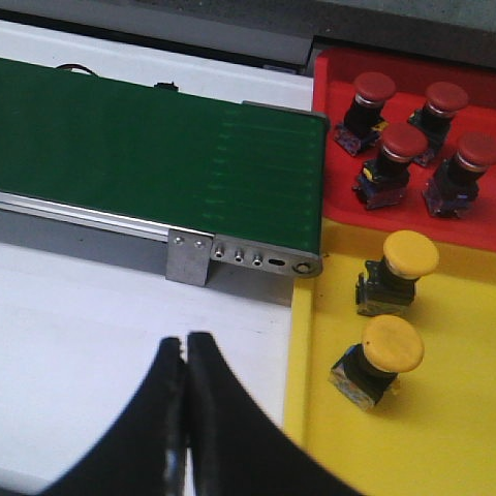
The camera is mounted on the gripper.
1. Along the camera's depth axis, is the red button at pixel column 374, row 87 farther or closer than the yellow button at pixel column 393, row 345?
farther
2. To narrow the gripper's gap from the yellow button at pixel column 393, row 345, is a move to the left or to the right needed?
right
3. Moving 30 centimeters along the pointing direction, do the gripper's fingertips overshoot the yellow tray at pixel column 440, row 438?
yes
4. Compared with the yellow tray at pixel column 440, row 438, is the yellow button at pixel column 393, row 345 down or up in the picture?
up
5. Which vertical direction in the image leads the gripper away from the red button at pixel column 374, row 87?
down
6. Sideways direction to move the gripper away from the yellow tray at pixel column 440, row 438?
left
